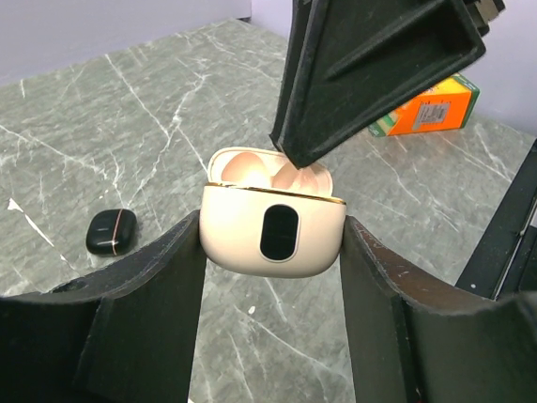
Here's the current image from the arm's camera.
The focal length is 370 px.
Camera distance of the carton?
0.543 m
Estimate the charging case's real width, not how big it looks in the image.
0.051 m
